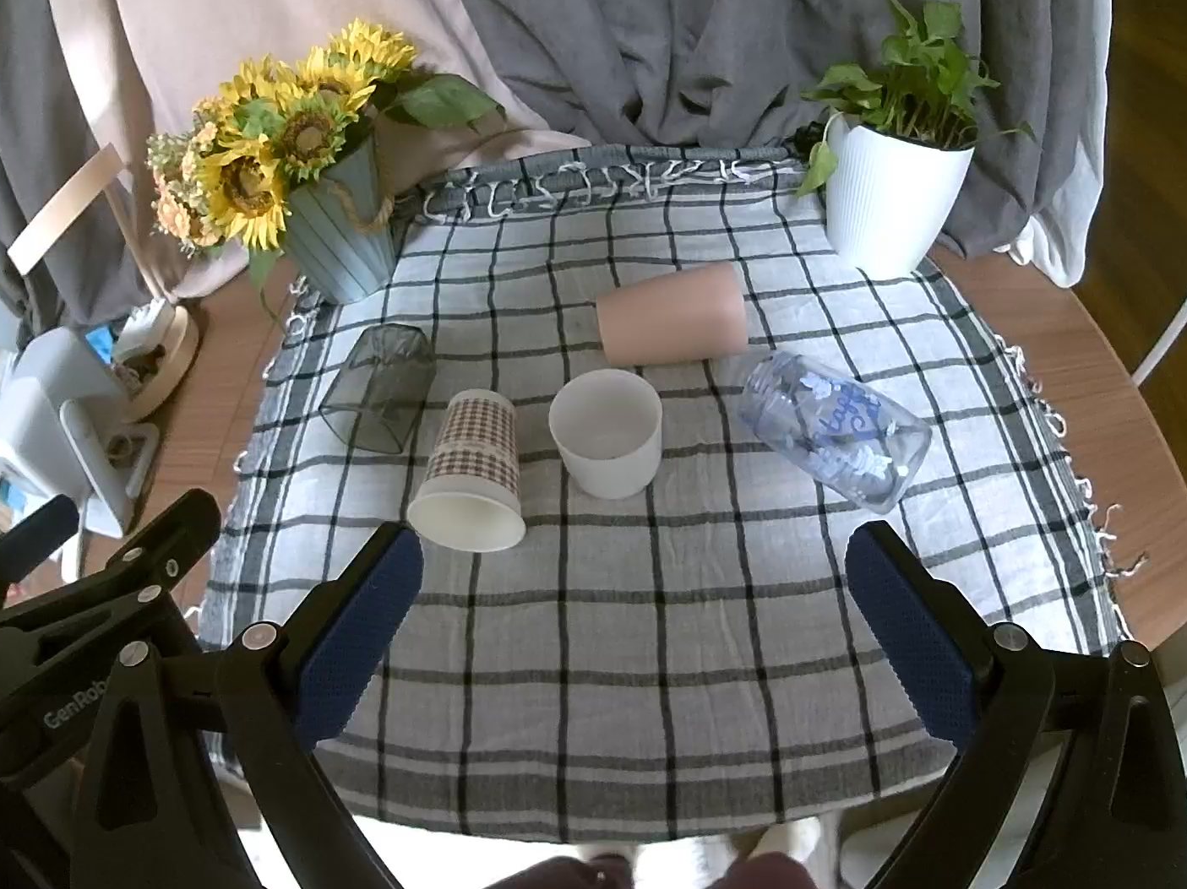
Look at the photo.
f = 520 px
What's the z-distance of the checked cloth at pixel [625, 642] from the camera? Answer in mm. roughly 281 mm
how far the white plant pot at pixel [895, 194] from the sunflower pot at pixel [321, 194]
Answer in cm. roughly 50.0 cm
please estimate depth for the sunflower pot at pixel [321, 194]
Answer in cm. roughly 37.9 cm
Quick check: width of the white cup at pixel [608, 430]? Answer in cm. roughly 6.5 cm
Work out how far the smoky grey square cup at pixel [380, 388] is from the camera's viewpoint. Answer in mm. roughly 413 mm
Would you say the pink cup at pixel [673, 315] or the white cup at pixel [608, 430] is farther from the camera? the pink cup
